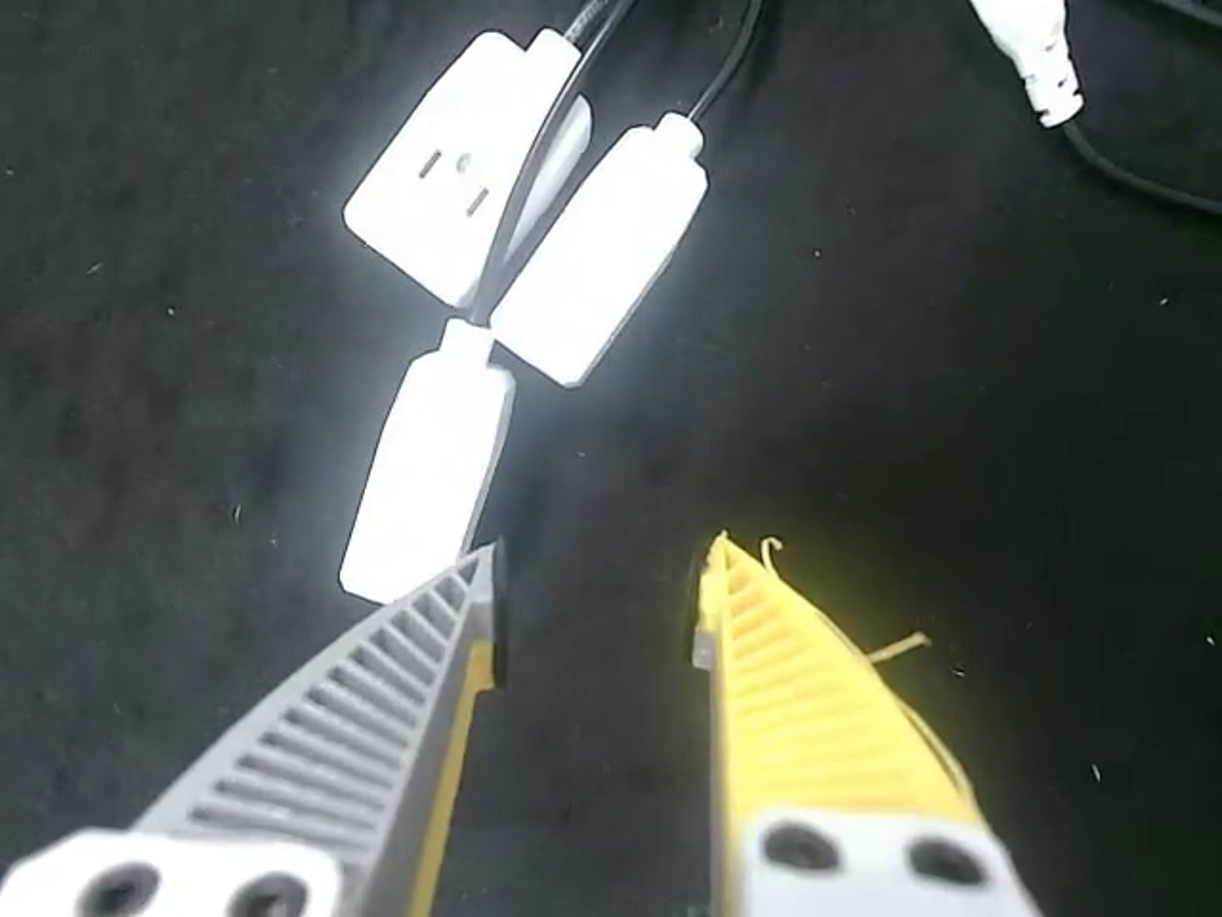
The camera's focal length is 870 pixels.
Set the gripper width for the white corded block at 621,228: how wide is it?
21 mm
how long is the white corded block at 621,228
53 mm
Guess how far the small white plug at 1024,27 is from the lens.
168 mm
